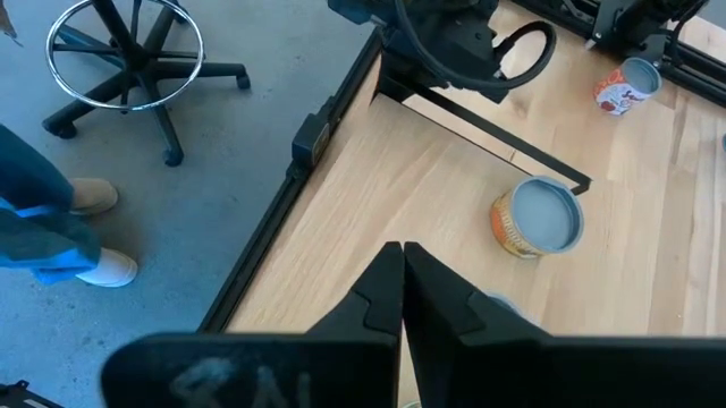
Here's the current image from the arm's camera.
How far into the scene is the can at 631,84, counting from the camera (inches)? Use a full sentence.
From where the picture was taken, the can at 631,84 is about 21.0 inches away.

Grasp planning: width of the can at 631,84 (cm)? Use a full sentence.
The real-world width of the can at 631,84 is close to 5.9 centimetres.

